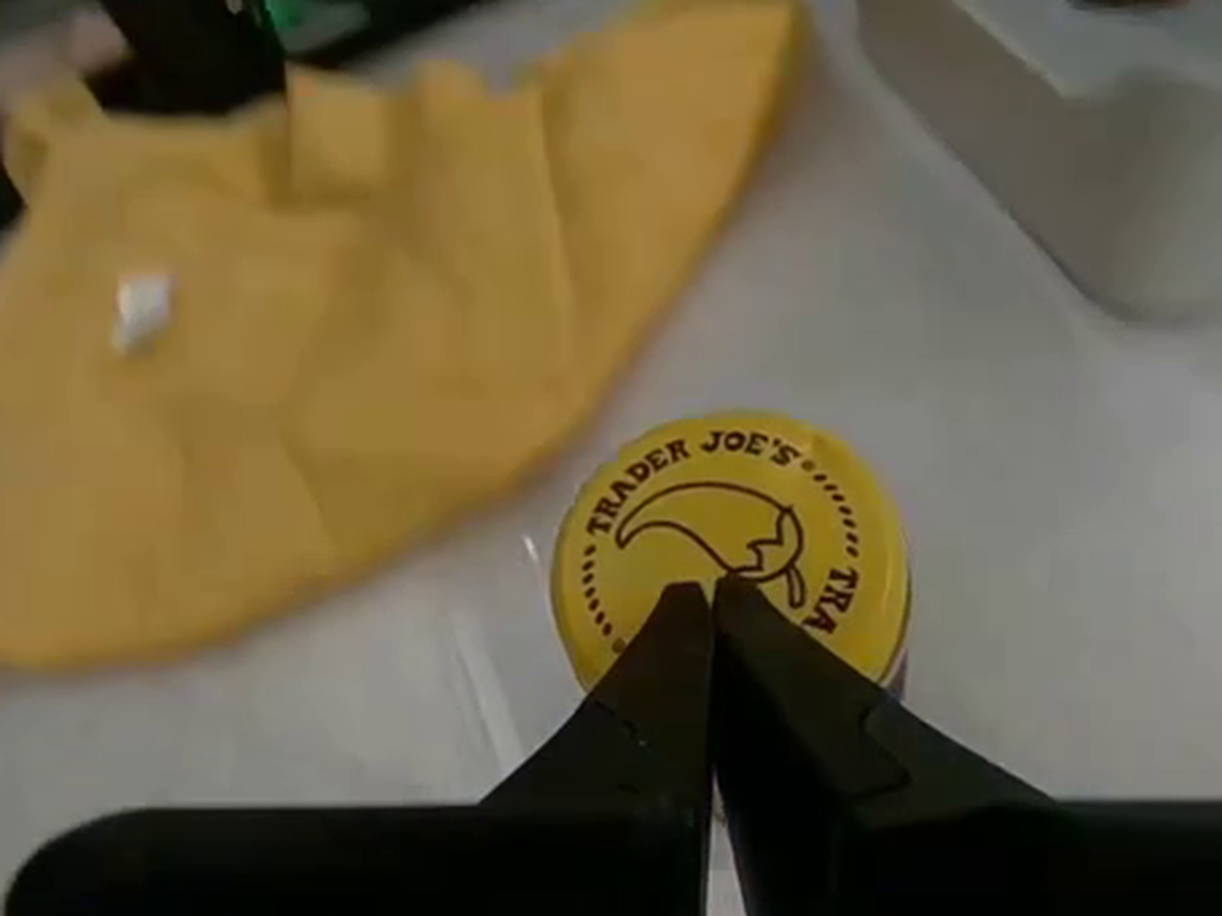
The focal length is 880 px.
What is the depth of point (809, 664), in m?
0.08
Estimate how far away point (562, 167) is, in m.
0.27
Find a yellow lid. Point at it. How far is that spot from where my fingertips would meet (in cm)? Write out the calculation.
Where the fingertips would meet: pixel (718, 627), depth ≈ 10.9 cm
Yellow lid: pixel (734, 495), depth ≈ 12.3 cm
Forward = object depth - fingertip depth = 12.3 - 10.9 = 1.4 cm
Right of the fingertips ≈ 0.4 cm
Down from the fingertips ≈ -1.6 cm
Straight-line distance = sqrt(forward^2 + right^2 + down^2) = sqrt(1.4^2 + 0.4^2 + (-1.6)^2) = 2.2 cm
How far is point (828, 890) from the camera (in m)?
0.06
